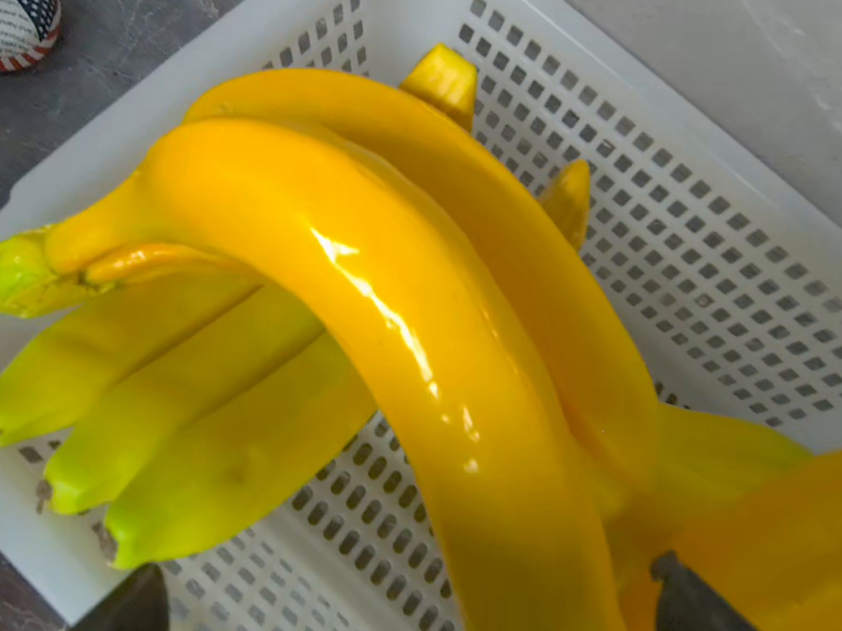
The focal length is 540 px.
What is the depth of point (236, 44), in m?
0.198
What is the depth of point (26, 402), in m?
0.151
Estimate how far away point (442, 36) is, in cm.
24.1
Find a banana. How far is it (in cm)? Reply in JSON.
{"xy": [268, 326], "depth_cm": 20.4}
